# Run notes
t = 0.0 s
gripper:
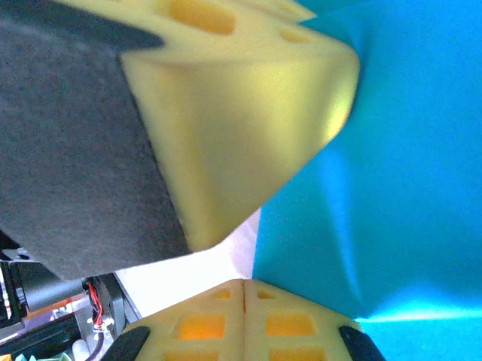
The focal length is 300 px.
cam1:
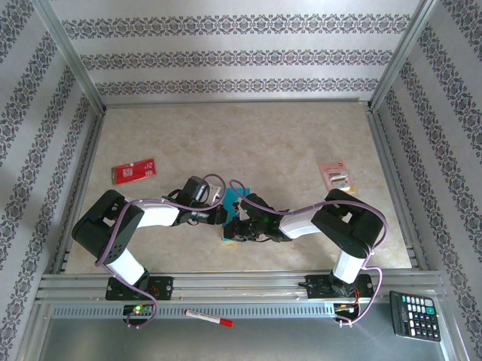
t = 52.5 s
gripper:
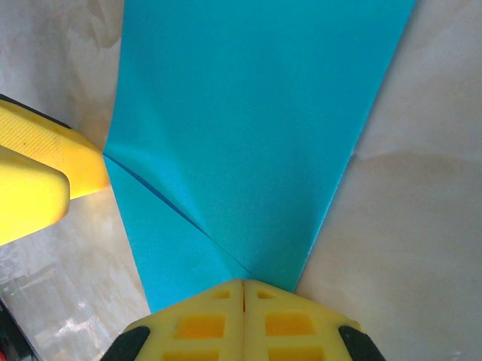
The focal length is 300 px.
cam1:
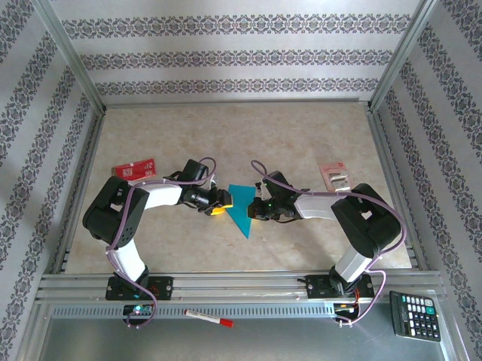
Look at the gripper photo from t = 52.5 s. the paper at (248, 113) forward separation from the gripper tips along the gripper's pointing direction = 1.4 centimetres.
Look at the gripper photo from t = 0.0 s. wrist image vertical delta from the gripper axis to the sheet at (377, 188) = Up 4.7 centimetres.
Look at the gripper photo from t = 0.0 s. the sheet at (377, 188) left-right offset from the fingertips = Right 2.5 centimetres.
